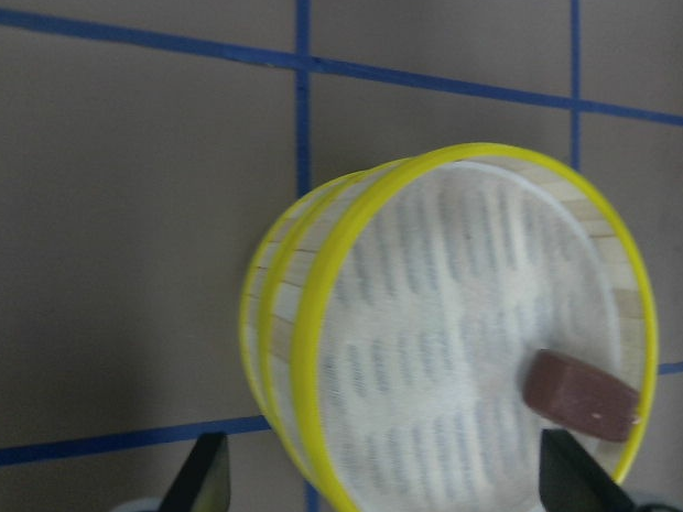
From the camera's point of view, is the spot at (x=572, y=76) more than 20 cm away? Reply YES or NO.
YES
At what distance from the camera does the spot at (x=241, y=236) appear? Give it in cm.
32.9 cm
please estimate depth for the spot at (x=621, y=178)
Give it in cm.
45.5 cm
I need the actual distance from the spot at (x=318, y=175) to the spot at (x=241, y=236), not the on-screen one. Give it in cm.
6.7 cm
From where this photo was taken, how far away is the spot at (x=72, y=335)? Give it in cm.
29.5 cm
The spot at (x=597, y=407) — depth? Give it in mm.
289 mm
